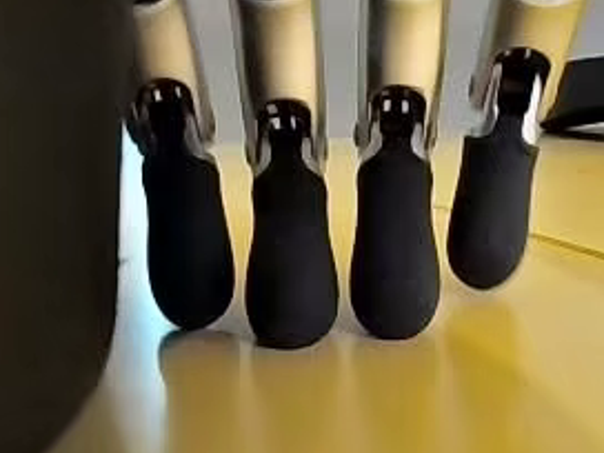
Query: distance from camera to the surface at <3, 32>?
Options: 11.7cm | 2.3cm | 6.8cm | 3.9cm
Result: 6.8cm
Query: Estimate the camera's range to the surface at <418, 21>.
Options: 11.8cm | 5.6cm
Result: 11.8cm
Query: Find the depth of the surface at <511, 254>.
Options: 8.7cm | 6.0cm | 12.6cm
Result: 12.6cm
Query: Find the distance between the surface at <509, 249> and the surface at <485, 198>. (in centimeters)
Result: 1.1cm
Query: How far away does the surface at <485, 198> sit from the point where this was shot?
Options: 4.9cm | 20.1cm | 12.5cm | 7.8cm
Result: 12.5cm
Query: I'd like the distance from the camera to the surface at <509, 249>.
Options: 8.0cm | 12.6cm
Result: 12.6cm
Query: depth from camera for the surface at <494, 254>
Options: 17.9cm | 12.6cm | 8.9cm | 25.3cm
Result: 12.6cm
Query: What's the distance from my viewpoint to the surface at <409, 132>?
Options: 12.3cm | 29.7cm | 46.1cm | 19.1cm
Result: 12.3cm
